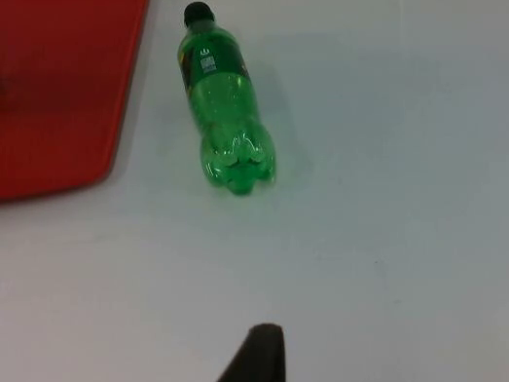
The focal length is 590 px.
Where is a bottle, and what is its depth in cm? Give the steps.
Pixel: (236, 143)
Opposite edges: (190, 107), (252, 86)
Size in the image = sqrt((252 - 190)^2 + (107 - 86)^2) = 65 px
Physical size: about 5.7 cm
Depth = focal length * physical size / size in the image = 590 * 5.7 / 65 = 51.7 cm
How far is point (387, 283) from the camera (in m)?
0.447
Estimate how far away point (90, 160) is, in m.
0.527
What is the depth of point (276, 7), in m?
0.682
